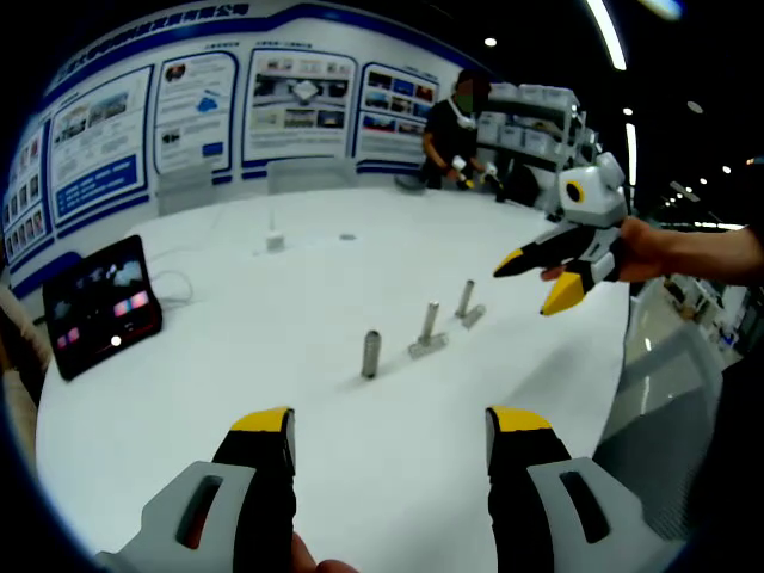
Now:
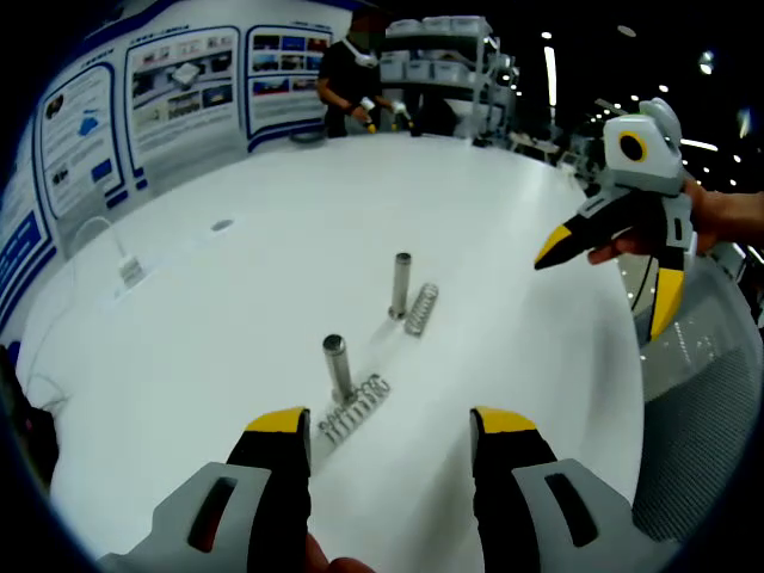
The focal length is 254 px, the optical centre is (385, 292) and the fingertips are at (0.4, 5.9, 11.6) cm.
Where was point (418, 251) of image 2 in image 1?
[480, 282]
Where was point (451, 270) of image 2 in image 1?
[502, 300]
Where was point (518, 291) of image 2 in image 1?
[546, 323]
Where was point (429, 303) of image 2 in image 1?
[477, 317]
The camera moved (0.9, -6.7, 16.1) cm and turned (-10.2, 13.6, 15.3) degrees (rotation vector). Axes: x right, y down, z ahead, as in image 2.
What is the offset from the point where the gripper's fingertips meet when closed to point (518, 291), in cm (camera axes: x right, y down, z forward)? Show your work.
Same point in image 1: (546, 323)
Lens distortion: too large to triangulate
Depth by eye ≈ 24.3 cm
Right of the camera ≈ 14.1 cm
Down from the camera ≈ -0.1 cm
From the fingertips = (right, down, depth) - fingertips = (14.1, -0.1, 24.3) - (0.4, 5.9, 11.6) = (13.7, -6.0, 12.7) cm
Between the fingers? no
